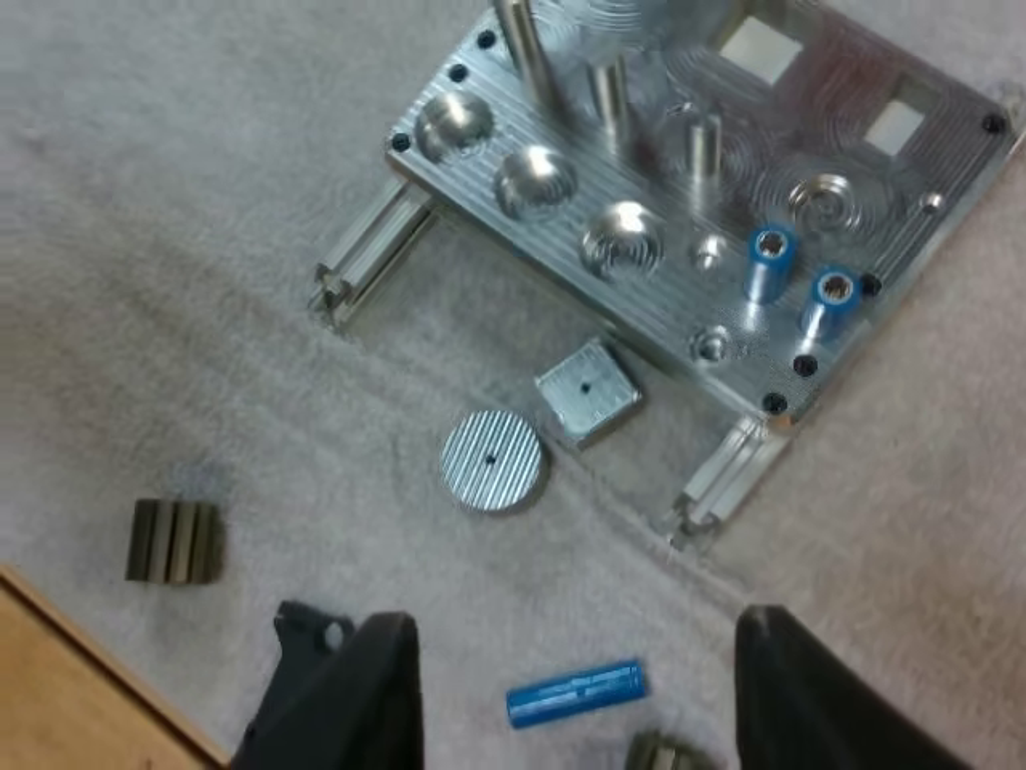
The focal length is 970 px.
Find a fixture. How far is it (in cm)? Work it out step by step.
Position in the image: (674, 225)
Opposite edges: (439, 68), (867, 340)
Apparent size = √((867 - 439)² + (340 - 68)²) = 507 px
Physical size ≈ 24.7 cm
Distance = focal length × physical size / apparent size = 970 × 24.7 / 507 = 47.3 cm
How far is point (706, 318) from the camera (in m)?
0.443
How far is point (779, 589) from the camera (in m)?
0.466
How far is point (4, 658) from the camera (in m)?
0.519
